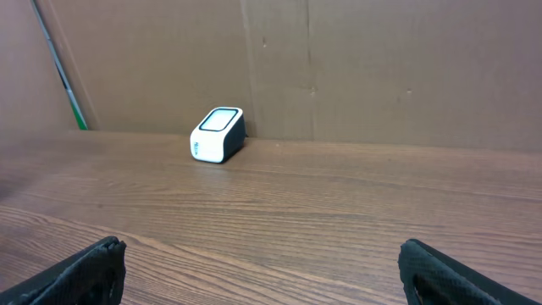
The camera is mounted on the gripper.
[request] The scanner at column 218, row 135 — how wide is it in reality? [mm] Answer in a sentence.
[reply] Edge to edge, the scanner at column 218, row 135 spans 129 millimetres.
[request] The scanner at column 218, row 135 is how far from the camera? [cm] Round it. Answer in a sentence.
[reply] The scanner at column 218, row 135 sits 58 centimetres from the camera.
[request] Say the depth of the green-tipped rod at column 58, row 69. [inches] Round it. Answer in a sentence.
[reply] The green-tipped rod at column 58, row 69 sits 37 inches from the camera.
